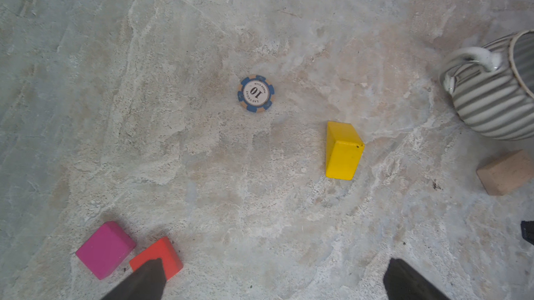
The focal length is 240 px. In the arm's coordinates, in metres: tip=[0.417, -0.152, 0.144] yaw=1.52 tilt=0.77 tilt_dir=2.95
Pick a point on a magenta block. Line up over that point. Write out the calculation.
Magenta block: at (103, 251)
Spot straight below the gripper: (252, 239)
Error right in the image ≈ -0.122 m
Error up in the image ≈ -0.005 m
Image right, in the arm's axes = (cos(yaw), sin(yaw)) = (cos(1.52), sin(1.52)) = (0.051, 0.999)
Image up, in the arm's axes = (-sin(yaw), cos(yaw)) = (-0.999, 0.051)
Move = error right × image right + error up × image up = -0.122 × (0.051, 0.999) + (-0.005) × (-0.999, 0.051) = (-0.001, -0.122) m
Target = tip + move = (0.417, -0.152) + (-0.001, -0.122) = (0.416, -0.274) m
Length of the move = √((-0.001)² + (-0.122)²) = 0.122 m
Lined up before the move (within 0.02 m)? 0.122 ≥ 0.02, so no
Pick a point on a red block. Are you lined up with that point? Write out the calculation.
Red block: at (160, 250)
Spot straight below the gripper: (252, 239)
Error right in the image ≈ -0.078 m
Error up in the image ≈ -0.005 m
Image right, in the arm's axes = (cos(yaw), sin(yaw)) = (cos(1.52), sin(1.52)) = (0.051, 0.999)
Image up, in the arm's axes = (-sin(yaw), cos(yaw)) = (-0.999, 0.051)
Move = error right × image right + error up × image up = -0.078 × (0.051, 0.999) + (-0.005) × (-0.999, 0.051) = (0.001, -0.078) m
Target = tip + move = (0.417, -0.152) + (0.001, -0.078) = (0.418, -0.230) m
Length of the move = √(0.001² + (-0.078)²) = 0.078 m
Lined up (within 0.02 m)? 0.078 ≥ 0.02, so no
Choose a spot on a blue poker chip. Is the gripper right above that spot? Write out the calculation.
Blue poker chip: at (256, 89)
Spot straight below the gripper: (252, 239)
Error right in the image ≈ 0.001 m
Error up in the image ≈ 0.142 m
Image right, in the arm's axes = (cos(yaw), sin(yaw)) = (cos(1.52), sin(1.52)) = (0.051, 0.999)
Image up, in the arm's axes = (-sin(yaw), cos(yaw)) = (-0.999, 0.051)
Move = error right × image right + error up × image up = 0.001 × (0.051, 0.999) + 0.142 × (-0.999, 0.051) = (-0.142, 0.008) m
Target = tip + move = (0.417, -0.152) + (-0.142, 0.008) = (0.275, -0.144) m
Length of the move = √((-0.142)² + 0.008²) = 0.142 m
Lined up (within 0.02 m)? 0.142 ≥ 0.02, so no
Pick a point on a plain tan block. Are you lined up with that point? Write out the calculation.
Plain tan block: at (504, 175)
Spot straight below the gripper: (252, 239)
Error right in the image ≈ 0.273 m
Error up in the image ≈ 0.058 m
Image right, in the arm's axes = (cos(yaw), sin(yaw)) = (cos(1.52), sin(1.52)) = (0.051, 0.999)
Image up, in the arm's axes = (-sin(yaw), cos(yaw)) = (-0.999, 0.051)
Move = error right × image right + error up × image up = 0.273 × (0.051, 0.999) + 0.058 × (-0.999, 0.051) = (-0.044, 0.276) m
Target = tip + move = (0.417, -0.152) + (-0.044, 0.276) = (0.373, 0.124) m
Length of the move = √((-0.044)² + 0.276²) = 0.279 m
Lined up (within 0.02 m)? 0.279 ≥ 0.02, so no
